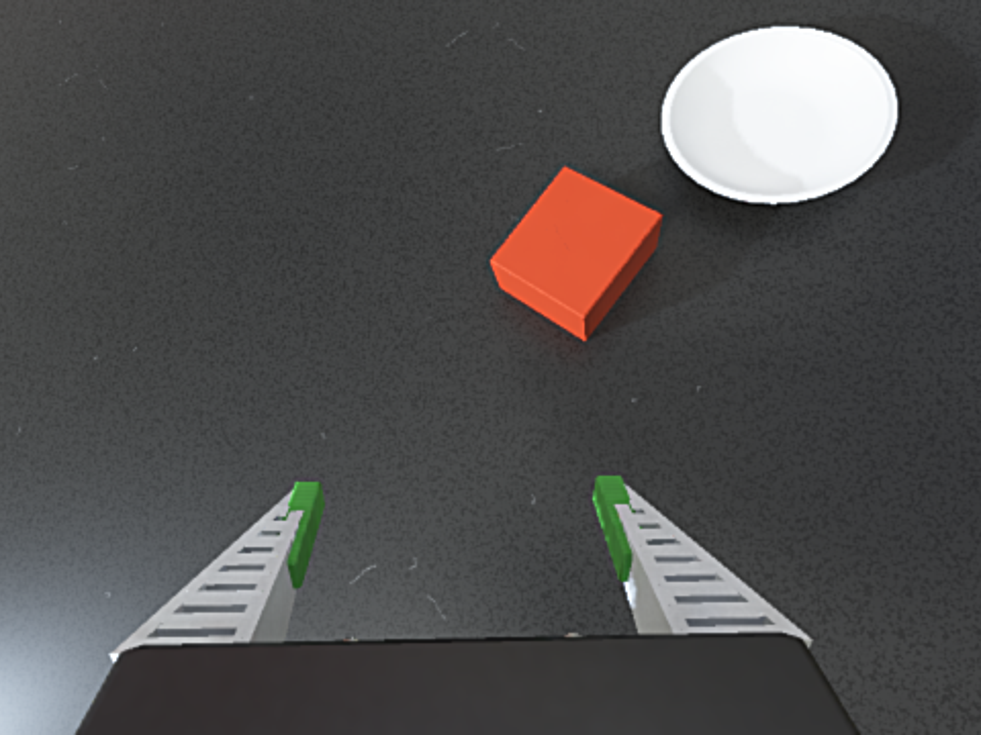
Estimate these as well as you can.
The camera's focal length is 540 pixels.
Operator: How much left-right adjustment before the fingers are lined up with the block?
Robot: 4.8 cm to the right
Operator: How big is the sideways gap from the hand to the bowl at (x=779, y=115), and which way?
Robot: 14.2 cm to the right
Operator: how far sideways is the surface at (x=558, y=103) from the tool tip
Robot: 5.3 cm to the right
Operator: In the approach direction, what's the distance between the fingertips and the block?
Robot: 10.4 cm
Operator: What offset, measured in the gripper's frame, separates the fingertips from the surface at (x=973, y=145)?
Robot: 20.8 cm to the right, 6.6 cm up and 12.5 cm forward
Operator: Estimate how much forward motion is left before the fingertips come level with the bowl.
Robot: 15.3 cm
